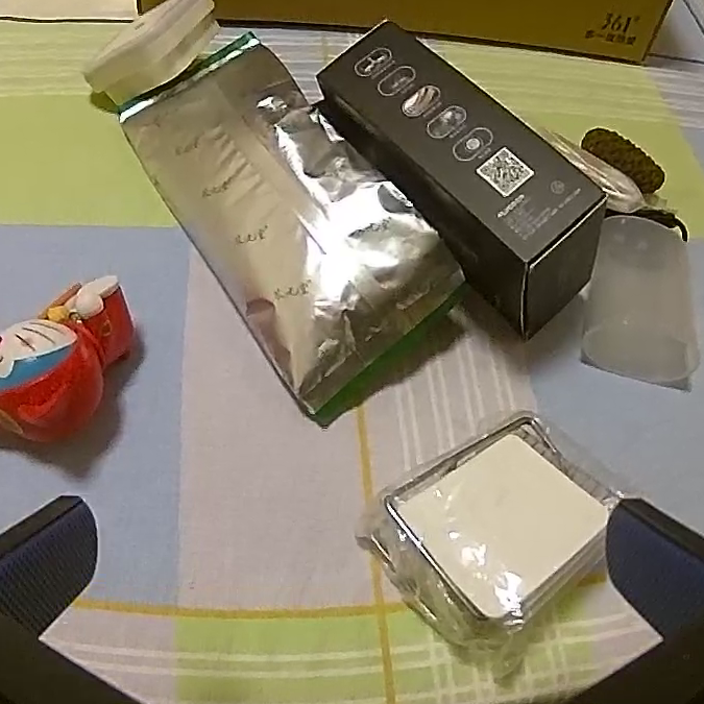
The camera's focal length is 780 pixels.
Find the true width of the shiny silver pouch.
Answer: 79 millimeters.
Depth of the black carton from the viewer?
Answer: 274 millimeters.
